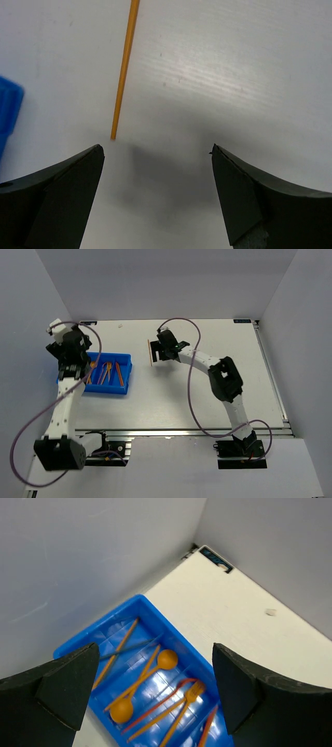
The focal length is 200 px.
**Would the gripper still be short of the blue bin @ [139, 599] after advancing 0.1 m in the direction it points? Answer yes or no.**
Yes

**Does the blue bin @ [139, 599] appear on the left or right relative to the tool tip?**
Left

